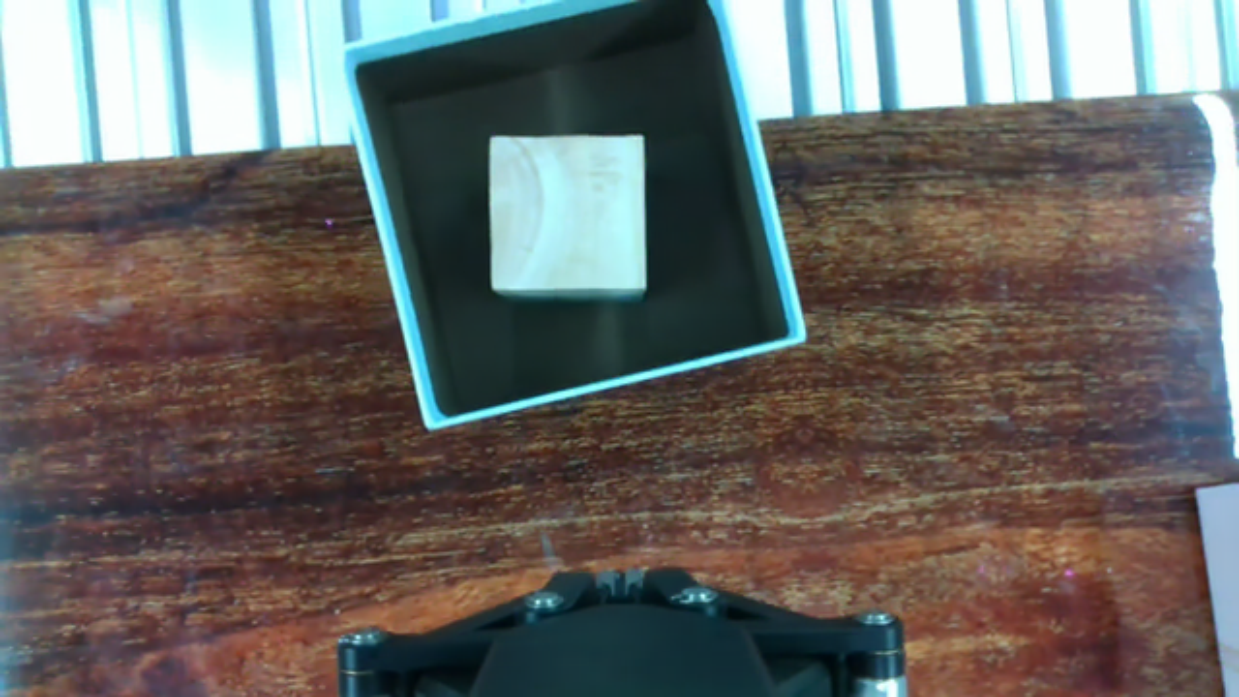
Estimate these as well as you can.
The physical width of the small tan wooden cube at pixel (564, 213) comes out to 0.060 metres.
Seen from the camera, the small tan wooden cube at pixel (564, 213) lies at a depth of 0.336 metres.
